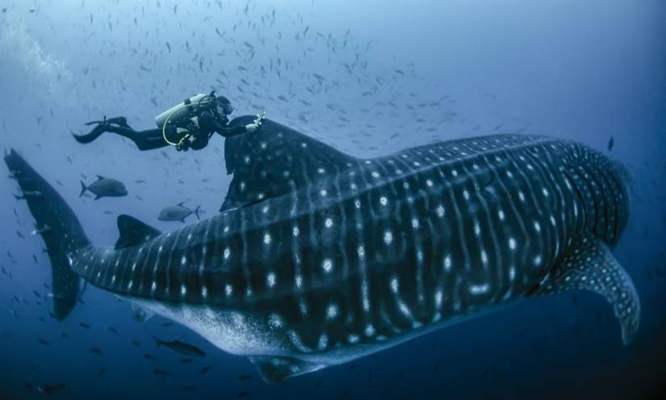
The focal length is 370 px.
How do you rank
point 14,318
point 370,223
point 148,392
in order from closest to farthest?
1. point 370,223
2. point 148,392
3. point 14,318

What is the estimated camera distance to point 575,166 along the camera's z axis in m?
4.21

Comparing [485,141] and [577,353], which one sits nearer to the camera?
[485,141]

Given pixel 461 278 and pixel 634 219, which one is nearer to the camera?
pixel 461 278

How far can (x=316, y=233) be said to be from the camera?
315cm

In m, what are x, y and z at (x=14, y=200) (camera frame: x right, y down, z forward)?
(-16.94, 0.04, 19.89)

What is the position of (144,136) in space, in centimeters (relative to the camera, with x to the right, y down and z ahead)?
(-302, -102, 596)

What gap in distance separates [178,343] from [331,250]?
284 centimetres

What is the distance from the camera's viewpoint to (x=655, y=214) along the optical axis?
2141cm

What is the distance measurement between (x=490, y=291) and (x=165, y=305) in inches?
116

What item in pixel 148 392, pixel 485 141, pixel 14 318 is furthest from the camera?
pixel 14 318

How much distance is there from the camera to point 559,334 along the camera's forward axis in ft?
47.0

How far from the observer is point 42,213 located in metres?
5.48

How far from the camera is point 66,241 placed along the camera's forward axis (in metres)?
5.21

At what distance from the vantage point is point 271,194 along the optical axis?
3.49m

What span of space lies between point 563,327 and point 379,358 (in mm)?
7940

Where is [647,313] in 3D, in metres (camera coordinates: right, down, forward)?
(11.65, 4.19, 13.86)

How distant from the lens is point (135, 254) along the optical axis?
140 inches

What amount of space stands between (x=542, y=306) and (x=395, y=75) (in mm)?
26188

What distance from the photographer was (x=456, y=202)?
3328 millimetres

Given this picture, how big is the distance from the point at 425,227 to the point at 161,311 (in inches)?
101

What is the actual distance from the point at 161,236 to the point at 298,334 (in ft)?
5.30
